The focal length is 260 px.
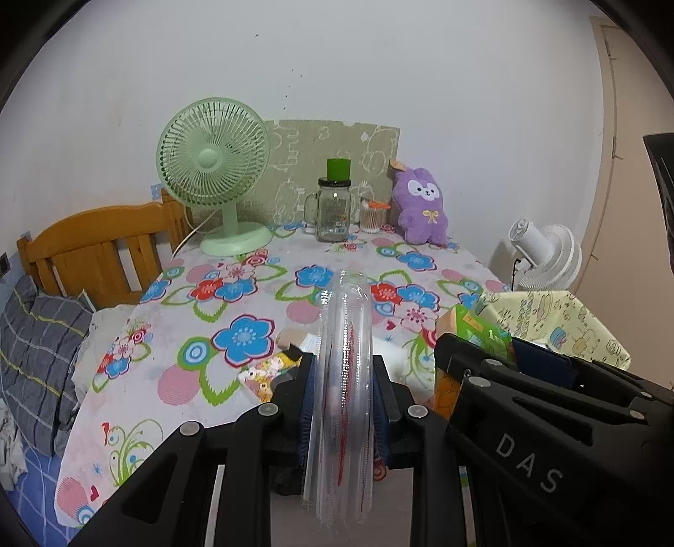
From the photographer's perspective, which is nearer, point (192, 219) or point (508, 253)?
point (192, 219)

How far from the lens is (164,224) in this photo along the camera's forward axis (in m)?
0.567

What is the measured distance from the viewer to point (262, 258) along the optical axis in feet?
1.641

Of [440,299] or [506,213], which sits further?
[506,213]

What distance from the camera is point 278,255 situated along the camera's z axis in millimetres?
516

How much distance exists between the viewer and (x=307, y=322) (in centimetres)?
34.5

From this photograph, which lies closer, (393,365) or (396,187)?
(393,365)

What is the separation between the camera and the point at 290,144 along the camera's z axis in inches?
22.23

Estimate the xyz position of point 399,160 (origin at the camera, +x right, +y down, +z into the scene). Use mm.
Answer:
(164, -364, 629)

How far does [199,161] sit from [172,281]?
0.223 m

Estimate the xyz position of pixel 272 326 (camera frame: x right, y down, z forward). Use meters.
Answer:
(-0.089, 0.043, 0.334)

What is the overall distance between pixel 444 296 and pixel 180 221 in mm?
648

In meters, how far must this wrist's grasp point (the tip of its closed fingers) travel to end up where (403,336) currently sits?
0.219

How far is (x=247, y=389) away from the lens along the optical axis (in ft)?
0.740

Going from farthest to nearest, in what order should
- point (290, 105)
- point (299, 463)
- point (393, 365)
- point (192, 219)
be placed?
point (192, 219) → point (290, 105) → point (393, 365) → point (299, 463)

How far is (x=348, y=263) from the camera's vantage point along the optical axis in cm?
49.9

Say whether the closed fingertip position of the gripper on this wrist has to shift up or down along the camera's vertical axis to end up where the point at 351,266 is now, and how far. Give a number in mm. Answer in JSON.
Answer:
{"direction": "up", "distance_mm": 85}

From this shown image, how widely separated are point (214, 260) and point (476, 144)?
2.583ft

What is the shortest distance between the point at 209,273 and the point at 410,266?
15.36 inches

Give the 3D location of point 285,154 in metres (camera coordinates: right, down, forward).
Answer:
(-0.137, -0.352, 0.578)

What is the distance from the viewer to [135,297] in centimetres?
66.0

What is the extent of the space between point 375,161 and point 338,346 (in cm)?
65.5

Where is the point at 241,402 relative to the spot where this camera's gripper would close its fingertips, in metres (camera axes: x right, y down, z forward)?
(-0.100, 0.076, 0.104)

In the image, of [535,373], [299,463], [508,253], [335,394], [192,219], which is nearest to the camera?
[299,463]

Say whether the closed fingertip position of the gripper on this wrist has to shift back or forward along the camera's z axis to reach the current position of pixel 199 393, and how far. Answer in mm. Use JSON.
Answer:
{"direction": "forward", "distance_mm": 105}

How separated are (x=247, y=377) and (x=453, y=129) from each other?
78.0 centimetres

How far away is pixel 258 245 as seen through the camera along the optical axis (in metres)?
0.539
